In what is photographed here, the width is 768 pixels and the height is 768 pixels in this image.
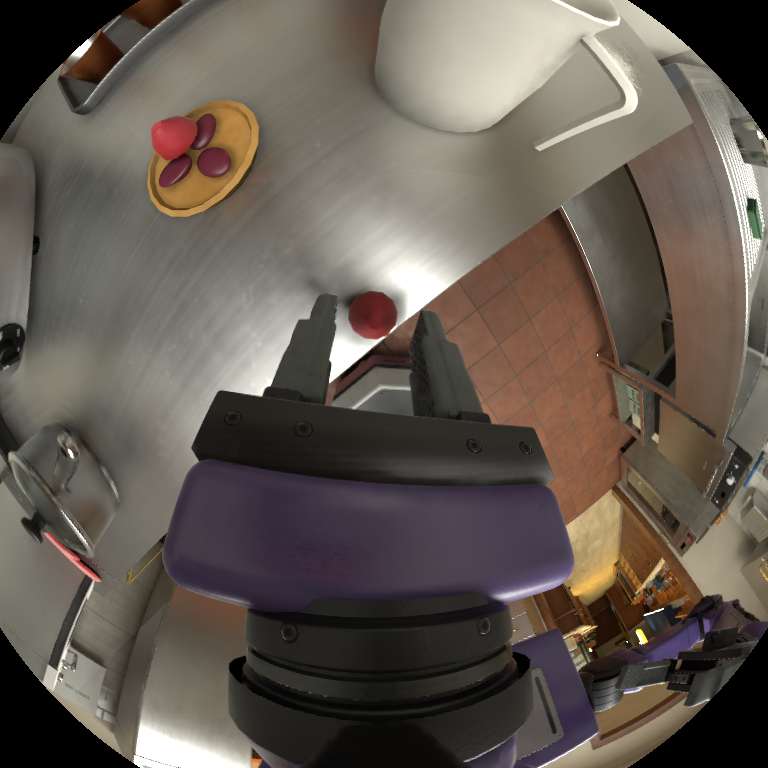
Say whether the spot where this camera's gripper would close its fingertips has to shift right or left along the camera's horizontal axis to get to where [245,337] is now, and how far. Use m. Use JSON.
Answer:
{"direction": "left", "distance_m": 0.092}

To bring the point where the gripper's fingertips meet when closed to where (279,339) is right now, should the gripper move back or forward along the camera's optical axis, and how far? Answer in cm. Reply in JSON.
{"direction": "forward", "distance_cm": 2.8}

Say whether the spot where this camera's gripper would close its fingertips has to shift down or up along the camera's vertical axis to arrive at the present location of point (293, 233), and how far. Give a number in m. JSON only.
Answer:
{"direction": "up", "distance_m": 0.062}

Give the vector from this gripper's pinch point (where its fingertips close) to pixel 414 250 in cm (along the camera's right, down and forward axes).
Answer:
(2.4, -5.2, 1.2)

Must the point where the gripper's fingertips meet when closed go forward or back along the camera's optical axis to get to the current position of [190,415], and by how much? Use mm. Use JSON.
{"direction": "forward", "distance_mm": 44}

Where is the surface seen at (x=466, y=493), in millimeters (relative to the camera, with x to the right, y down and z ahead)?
(19, 25, 57)

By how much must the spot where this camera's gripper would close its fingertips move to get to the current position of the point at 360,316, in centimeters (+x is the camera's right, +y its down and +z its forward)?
(-0.8, -0.5, 0.2)

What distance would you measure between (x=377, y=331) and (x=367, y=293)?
2.8cm

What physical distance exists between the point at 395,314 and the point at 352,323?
0.03 m

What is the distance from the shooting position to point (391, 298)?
173 mm

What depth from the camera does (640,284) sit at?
2.856 ft

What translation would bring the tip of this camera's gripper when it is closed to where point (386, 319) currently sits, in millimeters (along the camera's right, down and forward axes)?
(6, -3, 2)

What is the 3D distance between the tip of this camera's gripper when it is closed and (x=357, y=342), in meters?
0.04

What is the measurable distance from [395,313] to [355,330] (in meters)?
0.03

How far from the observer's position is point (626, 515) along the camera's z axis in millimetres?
1898

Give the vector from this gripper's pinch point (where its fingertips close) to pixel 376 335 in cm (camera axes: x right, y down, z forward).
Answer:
(0.0, 0.5, 0.8)

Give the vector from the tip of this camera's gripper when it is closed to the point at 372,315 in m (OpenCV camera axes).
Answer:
(-0.001, -0.004, -0.003)

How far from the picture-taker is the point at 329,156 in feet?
0.43

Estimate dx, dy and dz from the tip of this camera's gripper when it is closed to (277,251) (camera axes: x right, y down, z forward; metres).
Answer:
(-0.064, -0.052, 0.003)

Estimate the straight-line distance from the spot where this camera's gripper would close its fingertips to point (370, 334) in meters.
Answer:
0.009
